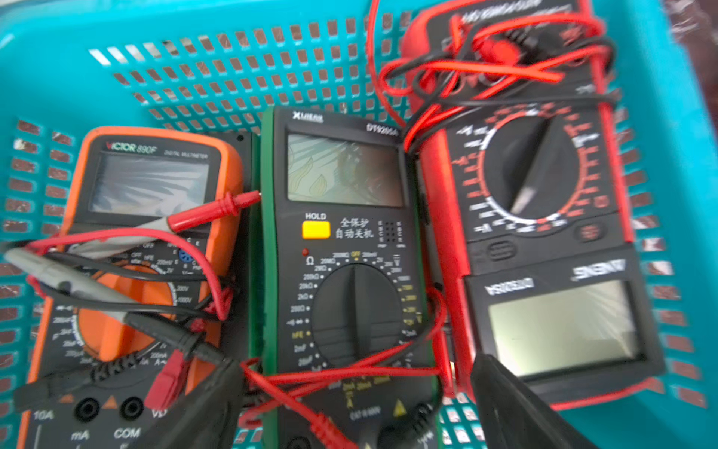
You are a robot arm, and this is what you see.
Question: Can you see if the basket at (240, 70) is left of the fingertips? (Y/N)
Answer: Y.

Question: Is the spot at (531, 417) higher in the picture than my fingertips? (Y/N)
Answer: N.

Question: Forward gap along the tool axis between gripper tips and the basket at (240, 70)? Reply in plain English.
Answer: Along the gripper's pointing direction, the basket at (240, 70) lies ahead of the fingertips by 12.5 centimeters.

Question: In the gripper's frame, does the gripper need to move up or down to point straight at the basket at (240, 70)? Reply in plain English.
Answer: In the gripper frame, the vertical direction toward the basket at (240, 70) is up.

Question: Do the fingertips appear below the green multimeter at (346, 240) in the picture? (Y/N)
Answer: Y.

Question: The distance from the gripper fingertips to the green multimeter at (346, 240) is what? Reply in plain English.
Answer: Measured from the fingertips, the green multimeter at (346, 240) is 5.0 centimeters away.

